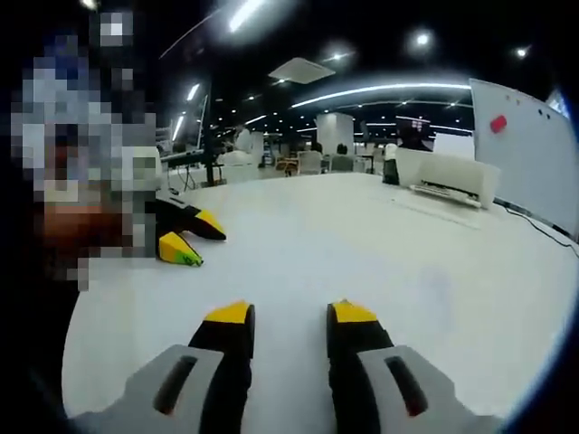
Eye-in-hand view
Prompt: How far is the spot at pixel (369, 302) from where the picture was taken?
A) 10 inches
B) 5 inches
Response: B

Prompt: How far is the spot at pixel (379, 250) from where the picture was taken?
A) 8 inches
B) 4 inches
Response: A

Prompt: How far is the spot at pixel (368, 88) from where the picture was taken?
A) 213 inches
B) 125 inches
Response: B

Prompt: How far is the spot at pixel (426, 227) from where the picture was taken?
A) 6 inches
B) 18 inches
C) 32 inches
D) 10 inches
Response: D

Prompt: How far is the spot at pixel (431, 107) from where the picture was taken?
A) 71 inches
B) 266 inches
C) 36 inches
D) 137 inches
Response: D

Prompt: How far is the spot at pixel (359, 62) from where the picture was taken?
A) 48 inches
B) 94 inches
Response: B

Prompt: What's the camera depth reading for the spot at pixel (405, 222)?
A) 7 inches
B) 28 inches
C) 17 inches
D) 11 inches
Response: D

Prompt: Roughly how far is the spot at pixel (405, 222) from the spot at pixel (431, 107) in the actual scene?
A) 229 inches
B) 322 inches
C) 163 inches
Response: A

